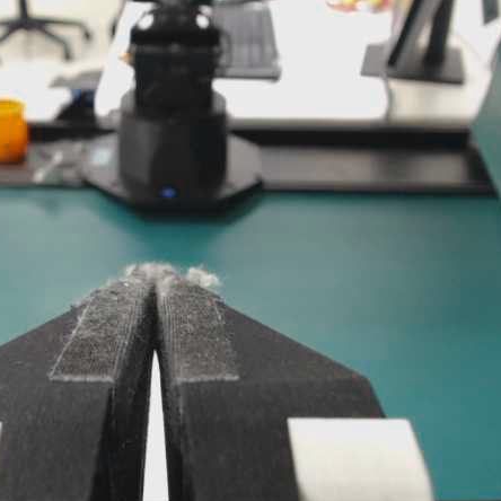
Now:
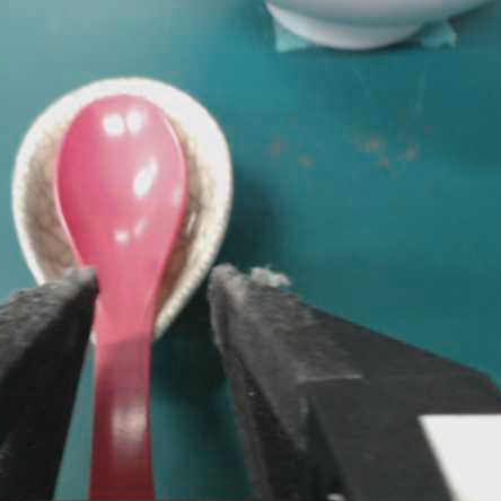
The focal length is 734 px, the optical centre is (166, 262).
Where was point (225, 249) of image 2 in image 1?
out of view
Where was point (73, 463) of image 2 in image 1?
out of view
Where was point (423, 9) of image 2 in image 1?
out of view
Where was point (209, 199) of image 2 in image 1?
out of view
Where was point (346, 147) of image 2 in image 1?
out of view
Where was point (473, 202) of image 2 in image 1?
out of view
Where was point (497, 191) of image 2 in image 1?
out of view
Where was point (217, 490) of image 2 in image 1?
out of view
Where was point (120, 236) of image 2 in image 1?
out of view
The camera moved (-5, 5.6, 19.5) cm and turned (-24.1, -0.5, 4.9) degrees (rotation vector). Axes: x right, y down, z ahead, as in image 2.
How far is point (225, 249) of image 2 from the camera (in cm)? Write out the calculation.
In image 1: out of view, so can't triangulate
Estimated depth ≈ 23.0 cm
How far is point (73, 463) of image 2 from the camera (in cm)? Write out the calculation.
In image 1: out of view, so can't triangulate
Estimated depth ≈ 19.6 cm
